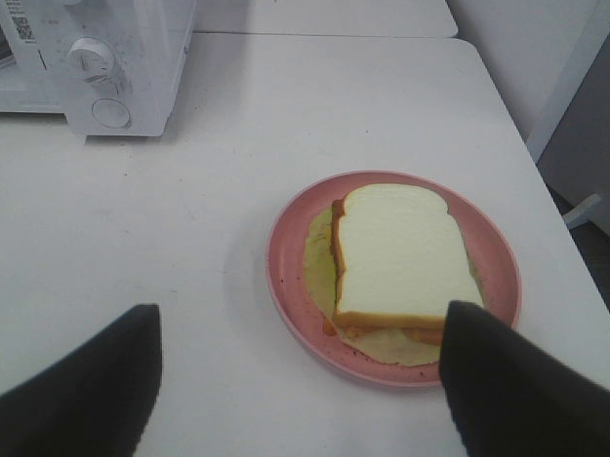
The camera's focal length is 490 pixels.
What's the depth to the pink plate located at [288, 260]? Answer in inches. The distance between the lens and the pink plate located at [288, 260] is 16.7 in.
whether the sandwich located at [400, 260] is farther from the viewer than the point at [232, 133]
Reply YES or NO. NO
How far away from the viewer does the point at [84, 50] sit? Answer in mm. The camera is separated from the point at [84, 50] by 413 mm.
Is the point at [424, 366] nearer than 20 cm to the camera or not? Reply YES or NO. NO
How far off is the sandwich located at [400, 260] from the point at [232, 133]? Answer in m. Going straight from the point at [232, 133] to the sandwich located at [400, 260] covers 0.260 m.
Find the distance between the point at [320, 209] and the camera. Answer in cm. The distance between the lens and the point at [320, 209] is 44.8 cm.
